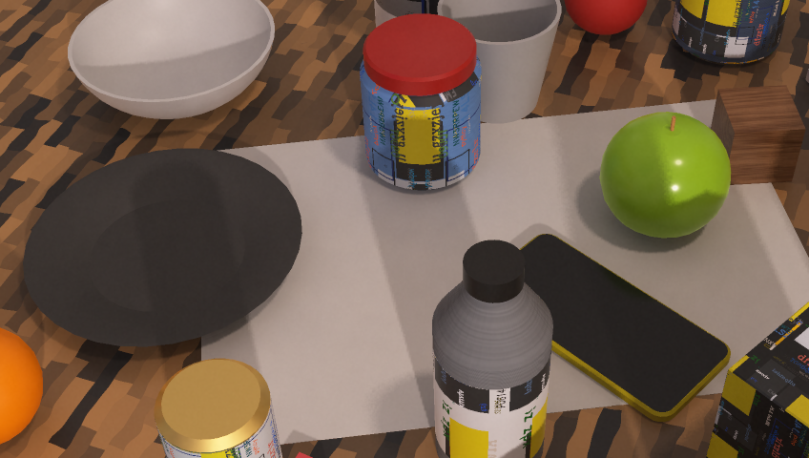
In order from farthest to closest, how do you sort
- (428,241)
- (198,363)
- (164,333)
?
(428,241) > (164,333) > (198,363)

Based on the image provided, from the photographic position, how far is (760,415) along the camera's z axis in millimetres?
554

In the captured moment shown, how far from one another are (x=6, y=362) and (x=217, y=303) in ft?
0.46

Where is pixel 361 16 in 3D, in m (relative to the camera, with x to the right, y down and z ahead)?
(-0.036, -0.176, 0.975)

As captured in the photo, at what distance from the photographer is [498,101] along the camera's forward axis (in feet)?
2.79

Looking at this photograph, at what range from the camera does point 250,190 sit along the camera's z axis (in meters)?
0.81

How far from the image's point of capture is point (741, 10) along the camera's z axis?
0.87 meters

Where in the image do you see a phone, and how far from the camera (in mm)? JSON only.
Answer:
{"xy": [621, 331], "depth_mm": 715}

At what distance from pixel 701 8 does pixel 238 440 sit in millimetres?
534

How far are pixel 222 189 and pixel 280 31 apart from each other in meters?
0.20

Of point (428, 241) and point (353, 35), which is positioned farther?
point (353, 35)

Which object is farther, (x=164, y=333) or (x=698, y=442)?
(x=164, y=333)

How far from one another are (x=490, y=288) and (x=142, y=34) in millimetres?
492

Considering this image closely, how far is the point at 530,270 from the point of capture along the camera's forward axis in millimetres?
753

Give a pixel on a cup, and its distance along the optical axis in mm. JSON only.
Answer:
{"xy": [508, 61], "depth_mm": 818}

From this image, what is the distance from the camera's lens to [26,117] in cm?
89.6

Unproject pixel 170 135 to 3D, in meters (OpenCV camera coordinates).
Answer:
(-0.174, -0.070, 0.876)

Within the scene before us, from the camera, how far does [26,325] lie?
74.7 cm

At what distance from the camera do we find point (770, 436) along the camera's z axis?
1.824 feet
